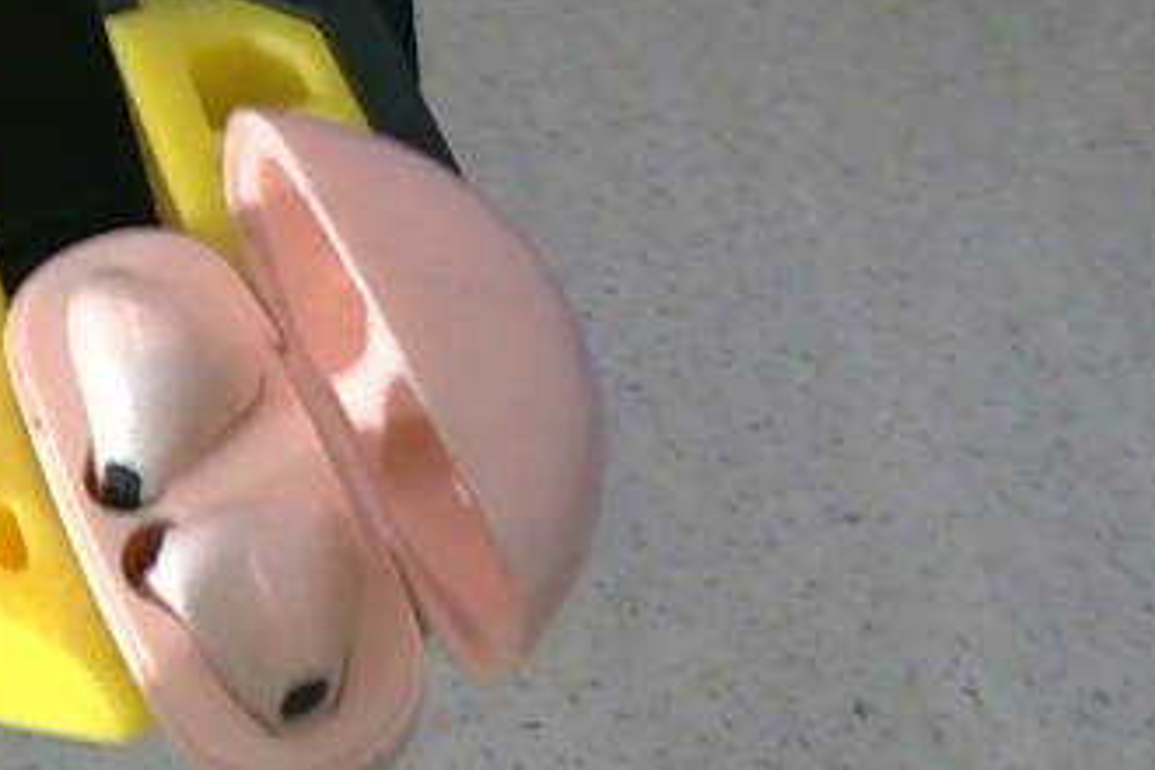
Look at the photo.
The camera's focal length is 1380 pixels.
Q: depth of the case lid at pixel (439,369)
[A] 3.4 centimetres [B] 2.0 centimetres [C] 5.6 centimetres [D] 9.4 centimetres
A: D
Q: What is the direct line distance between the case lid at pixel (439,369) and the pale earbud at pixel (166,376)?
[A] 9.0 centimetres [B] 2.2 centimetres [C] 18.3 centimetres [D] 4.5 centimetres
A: B
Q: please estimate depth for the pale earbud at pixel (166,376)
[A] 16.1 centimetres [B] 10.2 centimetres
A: B
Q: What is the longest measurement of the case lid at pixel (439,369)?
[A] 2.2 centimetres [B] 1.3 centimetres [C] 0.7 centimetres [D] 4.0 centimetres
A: D
